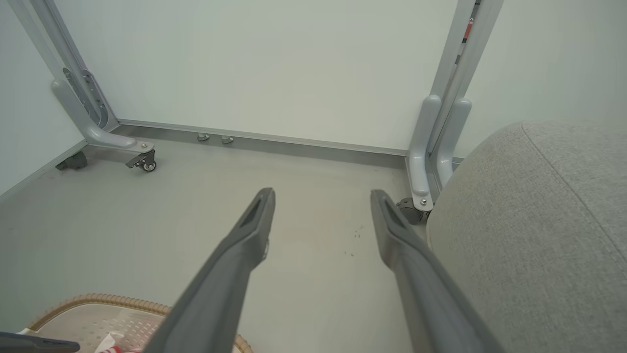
Given 10cm, is the spot at pixel (513, 148) nearer the camera than that?
No.
Now find how far the spot at pixel (543, 35) is from the spot at pixel (513, 148). (Unit: centimetres)
About 36.5cm.
Camera-to-spot at pixel (329, 320) range, in centimetres?
About 40.9cm.
